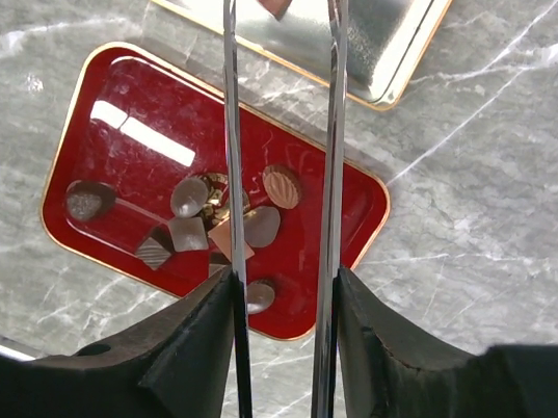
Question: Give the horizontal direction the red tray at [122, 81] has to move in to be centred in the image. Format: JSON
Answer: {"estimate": "right"}

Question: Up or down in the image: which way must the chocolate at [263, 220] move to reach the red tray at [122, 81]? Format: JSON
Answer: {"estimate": "up"}

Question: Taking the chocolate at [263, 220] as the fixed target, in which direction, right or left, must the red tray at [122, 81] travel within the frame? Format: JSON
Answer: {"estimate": "right"}

